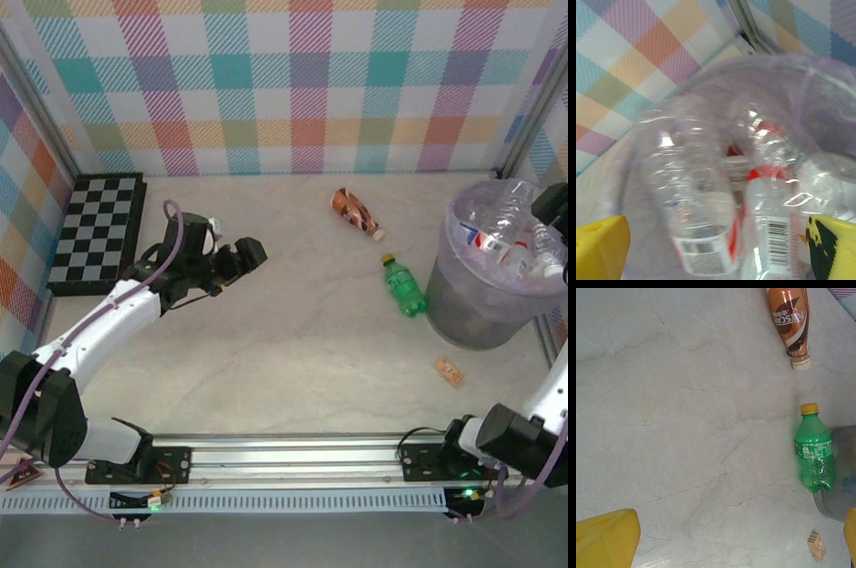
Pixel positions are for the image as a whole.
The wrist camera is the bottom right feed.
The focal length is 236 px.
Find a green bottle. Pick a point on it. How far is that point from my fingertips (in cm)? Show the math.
Where the fingertips would meet: pixel (741, 521), depth ≈ 9.3 cm
Green bottle: pixel (814, 450), depth ≈ 40.1 cm
Forward = object depth − fingertip depth = 40.1 − 9.3 = 30.8 cm
Right of the fingertips ≈ 12.6 cm
Down from the fingertips ≈ -0.5 cm
Total distance = √(forward² + right² + down²) = √(30.8² + 12.6² + (-0.5)²) = 33.3 cm
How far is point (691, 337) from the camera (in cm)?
28.4
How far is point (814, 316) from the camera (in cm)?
50.2
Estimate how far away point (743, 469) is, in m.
0.344
